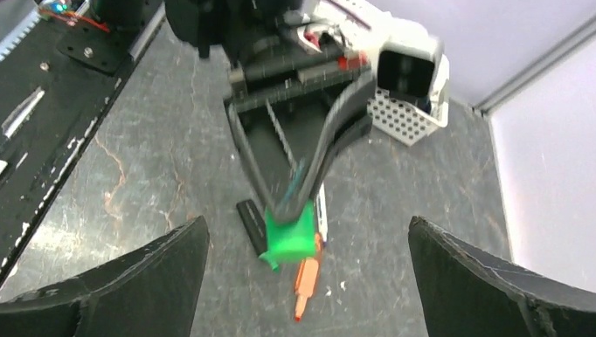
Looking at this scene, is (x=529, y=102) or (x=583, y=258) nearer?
(x=583, y=258)

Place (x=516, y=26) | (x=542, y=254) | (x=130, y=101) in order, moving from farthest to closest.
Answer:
(x=516, y=26), (x=542, y=254), (x=130, y=101)

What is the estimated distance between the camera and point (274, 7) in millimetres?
281

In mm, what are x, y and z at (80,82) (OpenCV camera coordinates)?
(-265, -105, 473)

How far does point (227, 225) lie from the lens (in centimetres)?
46.7

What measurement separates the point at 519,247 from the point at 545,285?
0.724 m

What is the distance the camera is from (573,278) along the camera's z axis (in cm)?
58.8

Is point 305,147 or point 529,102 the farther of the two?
point 529,102

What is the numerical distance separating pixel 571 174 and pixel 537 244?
0.140 metres

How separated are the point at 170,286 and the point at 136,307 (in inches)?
0.82

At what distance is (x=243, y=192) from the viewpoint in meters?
0.499

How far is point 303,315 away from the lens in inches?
17.79

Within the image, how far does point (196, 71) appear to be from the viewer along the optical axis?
0.565 m

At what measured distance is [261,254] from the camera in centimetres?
45.5

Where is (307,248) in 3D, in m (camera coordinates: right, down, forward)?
(0.005, 0.042, 0.197)

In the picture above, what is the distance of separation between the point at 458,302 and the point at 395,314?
454mm

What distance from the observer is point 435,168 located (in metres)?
0.702

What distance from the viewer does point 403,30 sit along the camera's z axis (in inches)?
10.76

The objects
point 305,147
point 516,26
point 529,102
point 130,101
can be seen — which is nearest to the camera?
point 305,147

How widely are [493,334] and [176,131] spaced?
18.76 inches

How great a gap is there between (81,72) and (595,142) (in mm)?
814

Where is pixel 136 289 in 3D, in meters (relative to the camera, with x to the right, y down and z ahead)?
(-0.038, 0.028, 0.089)

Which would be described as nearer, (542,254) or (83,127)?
(83,127)
